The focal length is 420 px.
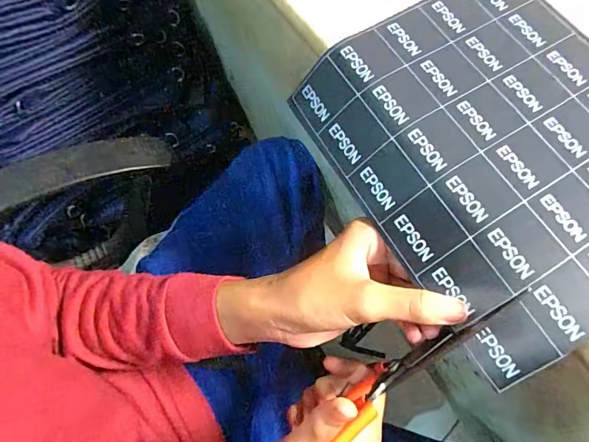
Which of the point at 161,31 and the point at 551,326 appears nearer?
the point at 551,326

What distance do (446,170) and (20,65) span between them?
0.59 metres

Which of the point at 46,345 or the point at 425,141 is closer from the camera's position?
the point at 425,141

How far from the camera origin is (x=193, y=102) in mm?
779

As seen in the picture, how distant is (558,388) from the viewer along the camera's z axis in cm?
33.4

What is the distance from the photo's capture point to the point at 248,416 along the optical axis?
0.42 metres

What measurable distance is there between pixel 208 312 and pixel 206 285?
0.062ft

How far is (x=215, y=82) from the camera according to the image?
0.79m

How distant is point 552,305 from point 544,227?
0.04 metres

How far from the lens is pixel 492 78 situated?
0.891 feet

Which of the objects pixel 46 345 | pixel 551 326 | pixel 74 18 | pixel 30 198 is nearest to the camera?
pixel 551 326

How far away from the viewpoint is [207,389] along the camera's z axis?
0.42 metres

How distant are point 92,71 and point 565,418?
72.3 cm

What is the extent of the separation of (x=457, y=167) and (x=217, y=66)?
63.8 centimetres

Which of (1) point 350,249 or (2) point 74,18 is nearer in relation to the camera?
(1) point 350,249

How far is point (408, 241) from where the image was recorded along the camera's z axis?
257mm

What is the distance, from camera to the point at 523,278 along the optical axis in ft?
0.74

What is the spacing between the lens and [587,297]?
8.52 inches

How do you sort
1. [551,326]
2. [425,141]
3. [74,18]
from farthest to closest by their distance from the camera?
[74,18] → [425,141] → [551,326]

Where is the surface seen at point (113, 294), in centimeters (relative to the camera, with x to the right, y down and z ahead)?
(-13.2, 5.4, 32.8)

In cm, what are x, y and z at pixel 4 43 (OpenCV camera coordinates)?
(-35.5, -22.1, 55.9)

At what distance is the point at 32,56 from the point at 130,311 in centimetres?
44.9

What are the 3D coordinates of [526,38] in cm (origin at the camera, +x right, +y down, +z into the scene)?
(16.6, -13.0, 28.1)
